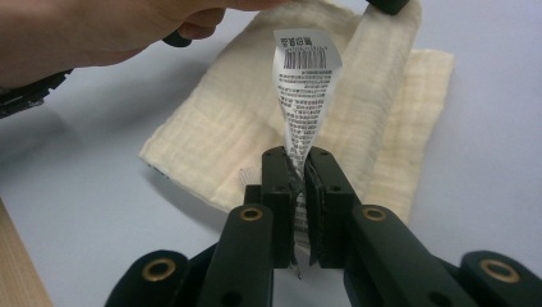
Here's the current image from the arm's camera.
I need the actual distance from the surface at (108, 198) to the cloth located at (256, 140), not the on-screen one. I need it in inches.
Roughly 3.8 in.
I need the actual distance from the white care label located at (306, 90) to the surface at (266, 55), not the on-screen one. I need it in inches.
Roughly 3.5 in.
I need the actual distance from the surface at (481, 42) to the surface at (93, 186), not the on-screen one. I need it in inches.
Roughly 10.3 in.
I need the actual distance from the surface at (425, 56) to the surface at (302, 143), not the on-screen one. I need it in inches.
Roughly 5.1 in.
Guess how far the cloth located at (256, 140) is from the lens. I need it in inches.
Roughly 5.7 in.
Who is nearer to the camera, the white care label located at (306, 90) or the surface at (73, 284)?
The white care label located at (306, 90).
